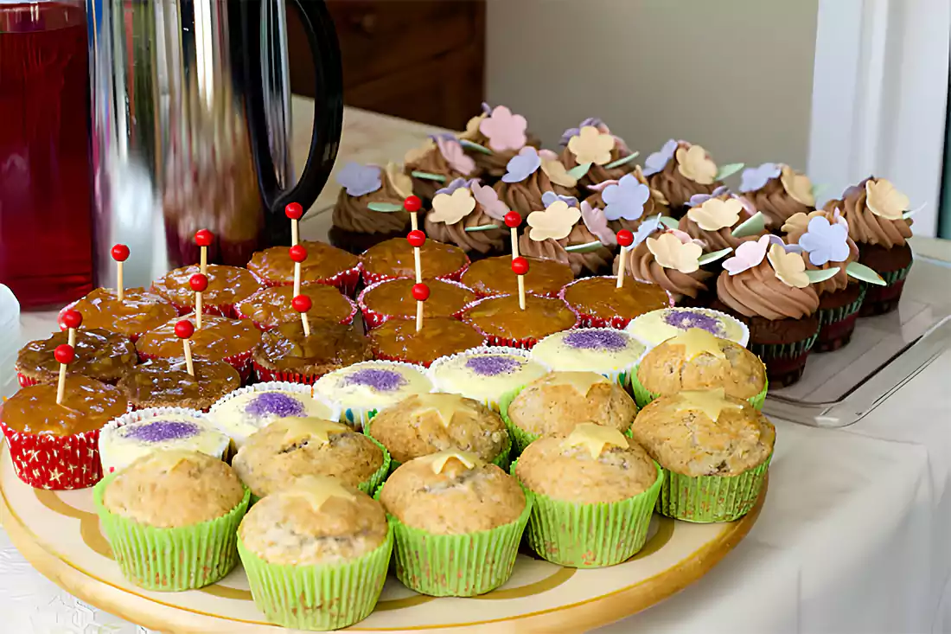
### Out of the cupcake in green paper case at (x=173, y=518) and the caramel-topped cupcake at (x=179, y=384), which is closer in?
I'd say the cupcake in green paper case.

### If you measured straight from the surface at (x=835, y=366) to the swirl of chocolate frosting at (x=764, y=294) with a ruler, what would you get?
Just about 0.066 m.

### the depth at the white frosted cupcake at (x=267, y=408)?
0.964 m.

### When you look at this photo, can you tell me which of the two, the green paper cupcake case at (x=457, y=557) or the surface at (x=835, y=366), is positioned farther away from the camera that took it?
The surface at (x=835, y=366) is the more distant one.

